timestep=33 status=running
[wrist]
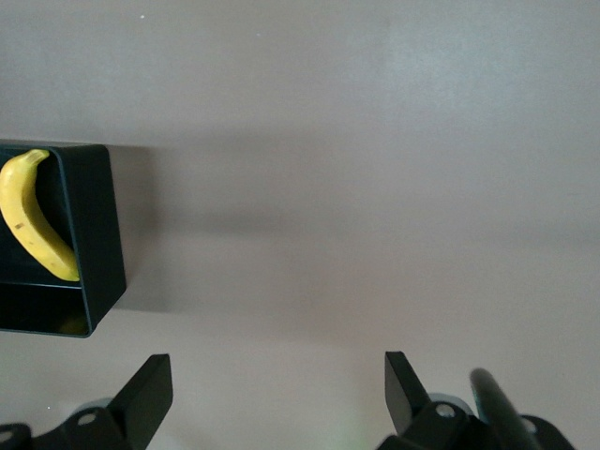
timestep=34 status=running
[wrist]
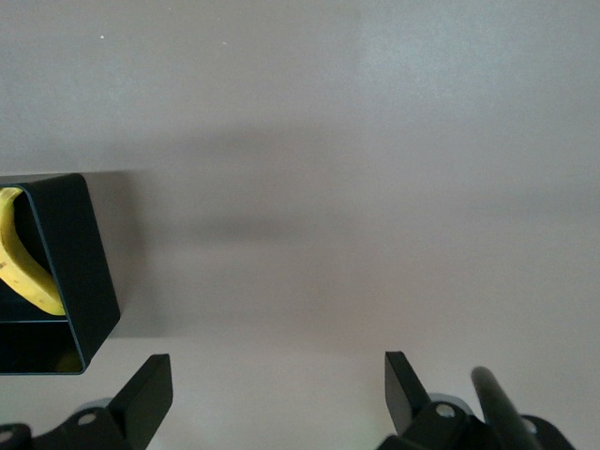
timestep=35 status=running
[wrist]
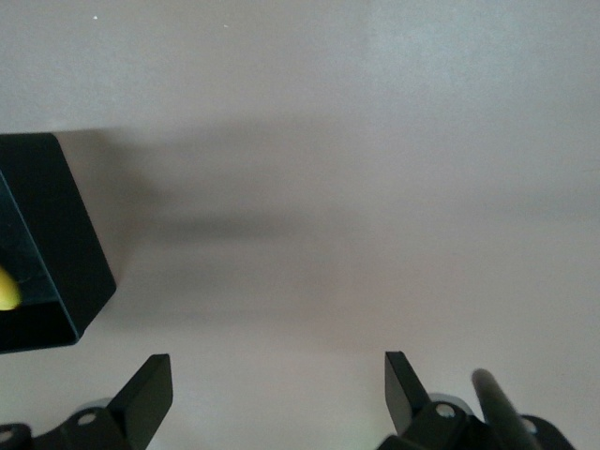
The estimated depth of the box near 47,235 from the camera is 38 cm.
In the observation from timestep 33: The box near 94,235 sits 45 cm from the camera.
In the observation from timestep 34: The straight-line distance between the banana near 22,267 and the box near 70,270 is 11 cm.
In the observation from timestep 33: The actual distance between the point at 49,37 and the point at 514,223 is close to 63 cm.
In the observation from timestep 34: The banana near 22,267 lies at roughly 48 cm from the camera.
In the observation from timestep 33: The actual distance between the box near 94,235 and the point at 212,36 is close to 28 cm.
